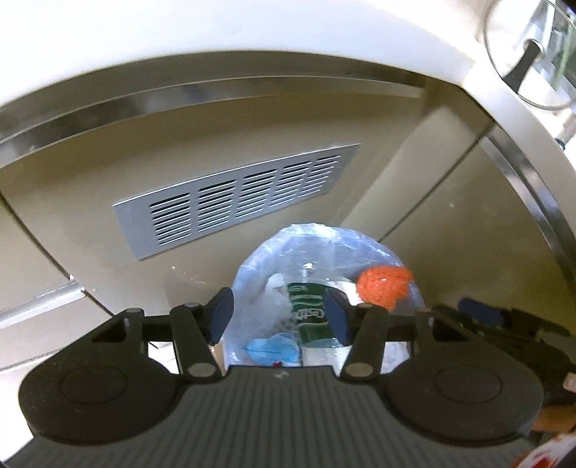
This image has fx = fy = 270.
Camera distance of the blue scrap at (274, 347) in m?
The blue scrap at (274, 347) sits about 0.244 m away.
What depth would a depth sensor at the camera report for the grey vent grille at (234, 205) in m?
It's 0.234 m away.
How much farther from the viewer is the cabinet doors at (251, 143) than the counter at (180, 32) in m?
Roughly 0.107 m farther from the camera.
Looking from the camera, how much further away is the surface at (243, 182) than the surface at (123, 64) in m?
0.142 m behind.
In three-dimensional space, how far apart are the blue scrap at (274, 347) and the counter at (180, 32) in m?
0.255 m
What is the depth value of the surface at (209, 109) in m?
Somewhere near 0.134 m.
